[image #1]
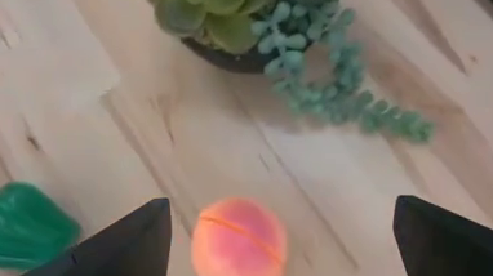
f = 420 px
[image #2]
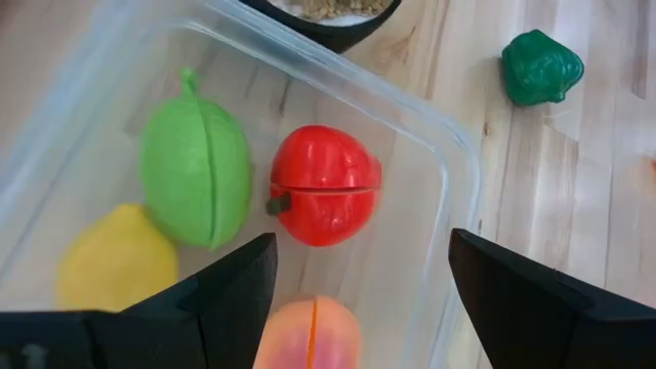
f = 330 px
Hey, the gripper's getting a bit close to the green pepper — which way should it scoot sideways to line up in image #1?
Left.
